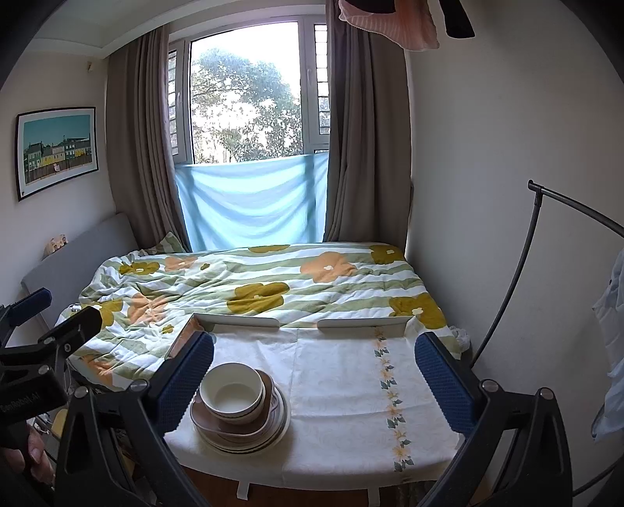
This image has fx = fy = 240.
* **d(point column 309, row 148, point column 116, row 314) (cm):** 157.3
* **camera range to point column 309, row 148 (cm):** 155.7
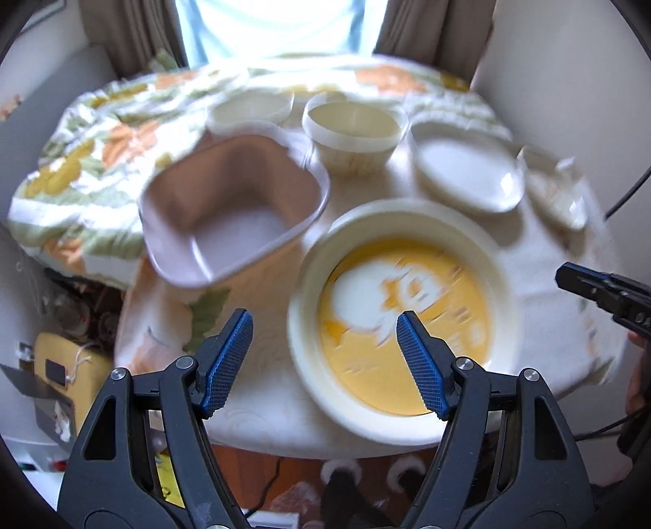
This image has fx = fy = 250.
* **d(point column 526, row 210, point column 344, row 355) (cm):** 32.7
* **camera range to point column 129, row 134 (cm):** 60.5
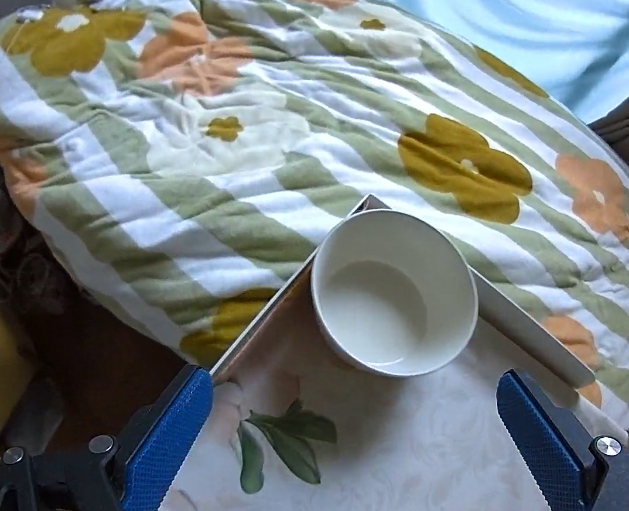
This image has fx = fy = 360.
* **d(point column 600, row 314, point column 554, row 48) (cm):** 96.7
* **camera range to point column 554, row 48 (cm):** 90.6
